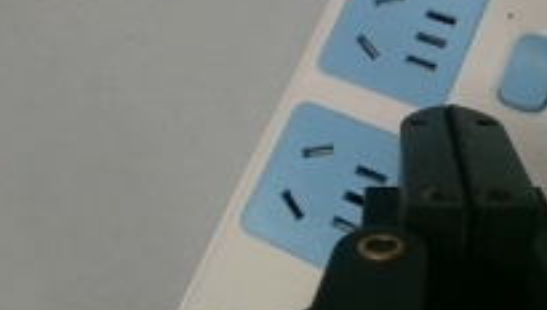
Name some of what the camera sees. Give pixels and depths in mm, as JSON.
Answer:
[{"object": "power strip", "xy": [449, 30], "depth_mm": 133}]

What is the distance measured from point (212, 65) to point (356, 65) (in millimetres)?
66

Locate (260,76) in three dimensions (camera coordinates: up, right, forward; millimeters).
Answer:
(25, -4, 184)

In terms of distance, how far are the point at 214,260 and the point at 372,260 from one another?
7.9 cm

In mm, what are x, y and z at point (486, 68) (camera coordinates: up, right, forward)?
(20, 49, 127)

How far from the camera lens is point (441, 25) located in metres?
0.134

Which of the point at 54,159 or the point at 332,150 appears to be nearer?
the point at 332,150

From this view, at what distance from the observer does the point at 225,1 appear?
19.7cm

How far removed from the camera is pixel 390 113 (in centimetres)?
13.3

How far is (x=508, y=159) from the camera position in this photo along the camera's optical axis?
79 mm

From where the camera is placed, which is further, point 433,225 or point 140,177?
point 140,177

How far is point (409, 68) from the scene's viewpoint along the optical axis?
0.135 meters

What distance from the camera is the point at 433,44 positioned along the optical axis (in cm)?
13.4

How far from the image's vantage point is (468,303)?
73mm

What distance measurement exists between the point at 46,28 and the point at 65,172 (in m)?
0.057

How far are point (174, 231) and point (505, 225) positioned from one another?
127 mm

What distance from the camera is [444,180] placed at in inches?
3.05

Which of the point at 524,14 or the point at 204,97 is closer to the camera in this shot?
the point at 524,14
